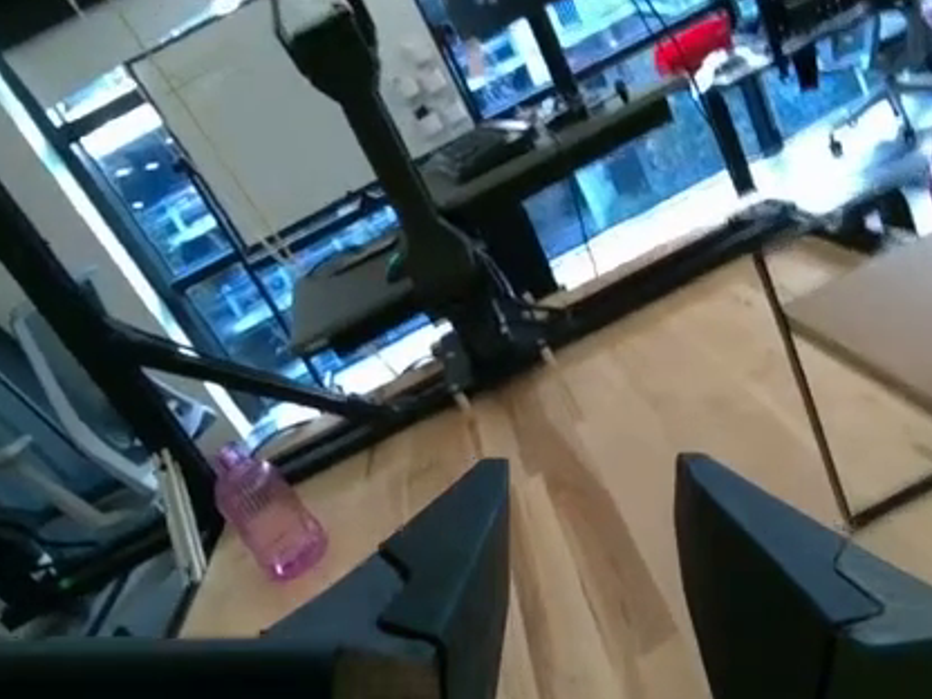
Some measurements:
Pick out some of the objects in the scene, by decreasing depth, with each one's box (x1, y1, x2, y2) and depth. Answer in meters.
red bag: [654, 13, 733, 76]; 2.875 m
pink glass bottle: [215, 444, 327, 580]; 0.631 m

